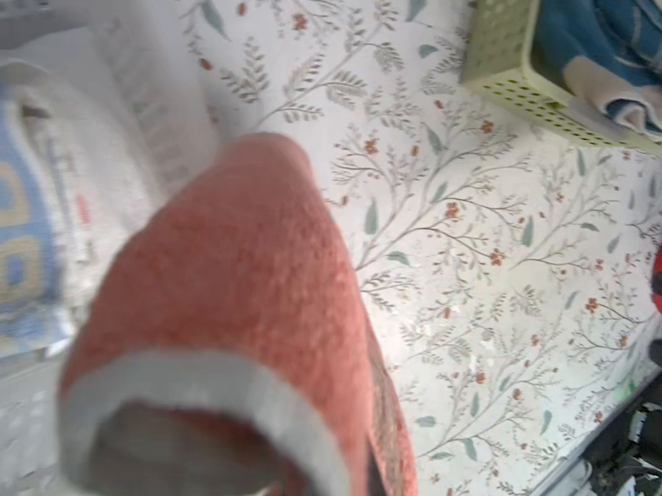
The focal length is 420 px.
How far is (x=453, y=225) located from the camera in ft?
1.359

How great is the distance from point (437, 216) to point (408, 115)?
94 millimetres

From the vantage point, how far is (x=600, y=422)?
1.767 ft

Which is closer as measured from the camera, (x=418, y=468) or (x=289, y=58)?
(x=289, y=58)

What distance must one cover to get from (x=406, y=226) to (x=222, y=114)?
0.618ft

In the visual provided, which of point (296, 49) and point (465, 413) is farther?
point (465, 413)

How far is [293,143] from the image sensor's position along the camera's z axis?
13.19 inches

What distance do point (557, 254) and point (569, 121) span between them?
14.4cm

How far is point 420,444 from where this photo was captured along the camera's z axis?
42.5cm

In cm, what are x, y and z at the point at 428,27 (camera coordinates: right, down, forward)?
(9.2, -19.5, 37.6)

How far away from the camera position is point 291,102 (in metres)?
0.332

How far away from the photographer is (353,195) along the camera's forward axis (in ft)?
1.196

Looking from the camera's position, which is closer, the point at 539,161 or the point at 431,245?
the point at 431,245

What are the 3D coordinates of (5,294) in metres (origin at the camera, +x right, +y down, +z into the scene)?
(-0.169, 0.022, 0.222)

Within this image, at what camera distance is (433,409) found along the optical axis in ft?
1.403

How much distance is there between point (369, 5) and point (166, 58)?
221 mm

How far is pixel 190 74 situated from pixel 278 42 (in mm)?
142

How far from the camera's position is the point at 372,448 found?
0.084m

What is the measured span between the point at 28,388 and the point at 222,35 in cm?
26.0

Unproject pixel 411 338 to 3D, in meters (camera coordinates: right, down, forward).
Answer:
(0.076, 0.077, 0.408)

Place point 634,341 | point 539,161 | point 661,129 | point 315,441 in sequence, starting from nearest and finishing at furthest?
point 315,441
point 661,129
point 539,161
point 634,341

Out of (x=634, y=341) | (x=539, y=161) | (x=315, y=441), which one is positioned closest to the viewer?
(x=315, y=441)

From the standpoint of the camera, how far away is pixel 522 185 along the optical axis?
44.7cm
